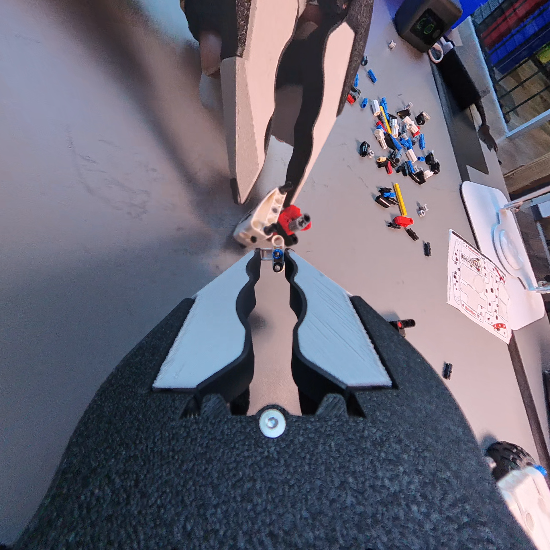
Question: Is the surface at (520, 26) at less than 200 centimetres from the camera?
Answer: nope

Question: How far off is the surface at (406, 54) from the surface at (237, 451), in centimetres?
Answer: 54.3 centimetres

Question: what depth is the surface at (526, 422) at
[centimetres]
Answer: 28.3 centimetres

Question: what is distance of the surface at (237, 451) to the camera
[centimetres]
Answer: 4.7 centimetres

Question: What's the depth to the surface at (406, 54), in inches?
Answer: 14.4 inches

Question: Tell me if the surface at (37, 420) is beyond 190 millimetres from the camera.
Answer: nope

